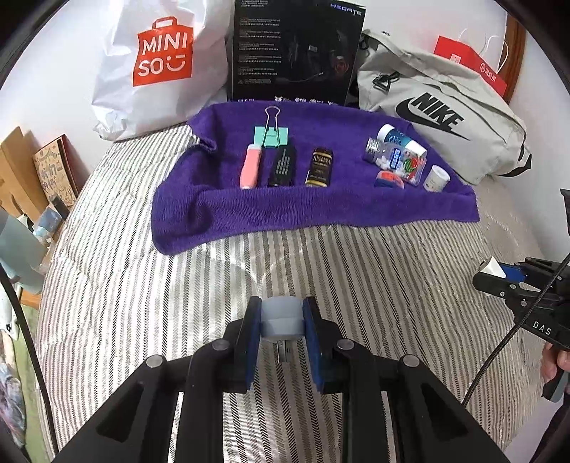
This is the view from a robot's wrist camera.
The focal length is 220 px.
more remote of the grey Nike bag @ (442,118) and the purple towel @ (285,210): the grey Nike bag
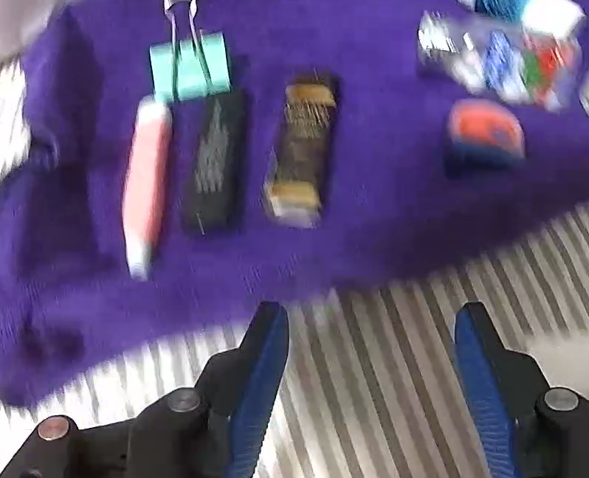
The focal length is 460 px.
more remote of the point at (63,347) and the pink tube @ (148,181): the pink tube @ (148,181)
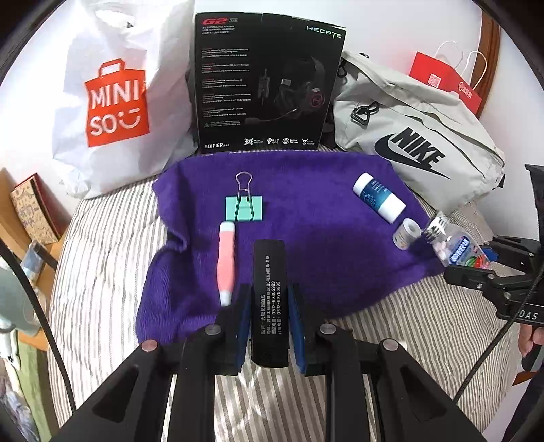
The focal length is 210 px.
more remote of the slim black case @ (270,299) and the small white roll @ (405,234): the small white roll
